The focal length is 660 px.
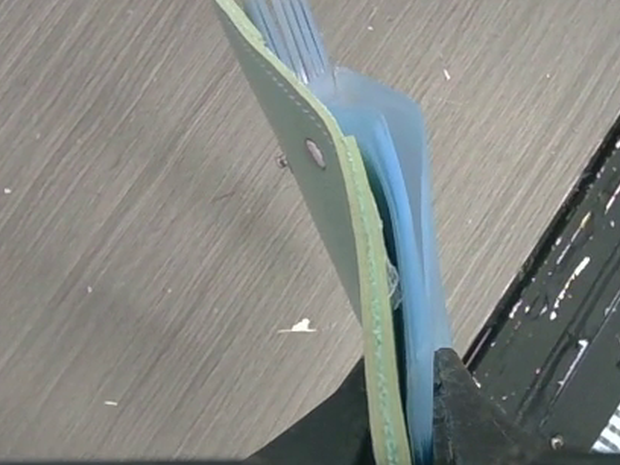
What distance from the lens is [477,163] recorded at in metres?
0.430

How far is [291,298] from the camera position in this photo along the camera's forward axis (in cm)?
42.0

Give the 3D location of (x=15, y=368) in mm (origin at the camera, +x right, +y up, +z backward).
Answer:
(-169, -80, -410)

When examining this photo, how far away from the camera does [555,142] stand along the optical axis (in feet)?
1.424

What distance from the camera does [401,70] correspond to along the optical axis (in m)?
0.433

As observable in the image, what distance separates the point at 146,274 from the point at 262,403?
10.5 centimetres

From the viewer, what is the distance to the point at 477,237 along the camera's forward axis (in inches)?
16.81

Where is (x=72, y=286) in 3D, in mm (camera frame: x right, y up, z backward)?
(-138, -33, -415)

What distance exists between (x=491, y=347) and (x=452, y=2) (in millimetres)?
231

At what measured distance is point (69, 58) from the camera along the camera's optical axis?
0.424 meters

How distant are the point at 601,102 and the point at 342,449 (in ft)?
1.382

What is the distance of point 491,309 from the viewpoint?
42.4 centimetres

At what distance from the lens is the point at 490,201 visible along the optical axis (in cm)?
42.9

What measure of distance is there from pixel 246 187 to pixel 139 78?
0.298ft

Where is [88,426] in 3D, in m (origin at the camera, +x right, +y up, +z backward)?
(-0.130, -0.116, -0.410)

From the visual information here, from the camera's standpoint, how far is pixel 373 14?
0.434 meters

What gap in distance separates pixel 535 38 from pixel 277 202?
0.208 m

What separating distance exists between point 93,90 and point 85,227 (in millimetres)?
82
